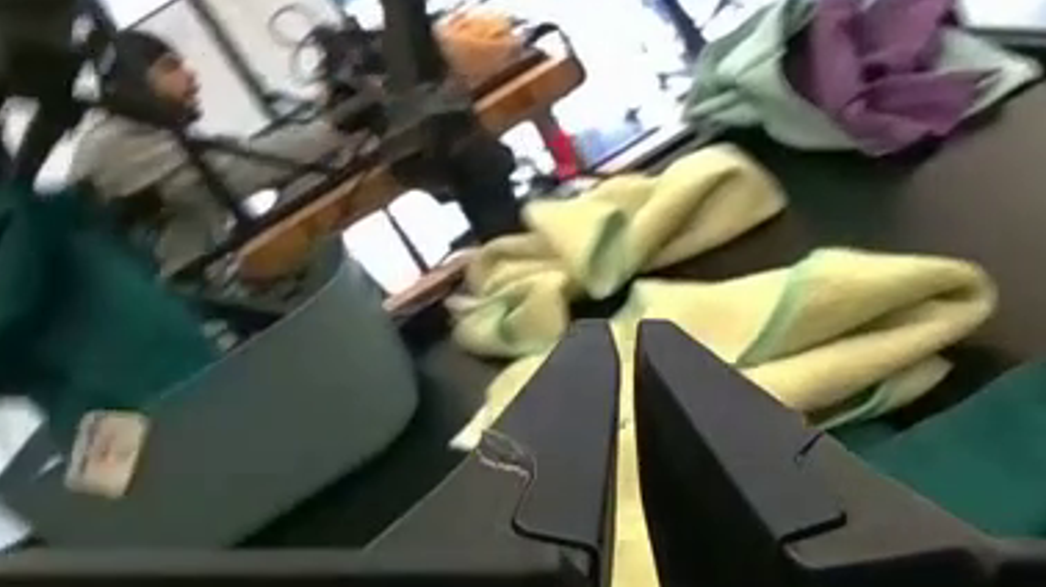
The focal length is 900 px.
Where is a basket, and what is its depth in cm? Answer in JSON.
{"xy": [228, 447], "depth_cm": 57.0}
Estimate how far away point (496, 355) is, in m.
0.651
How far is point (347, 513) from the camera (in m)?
0.562
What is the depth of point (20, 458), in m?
0.625
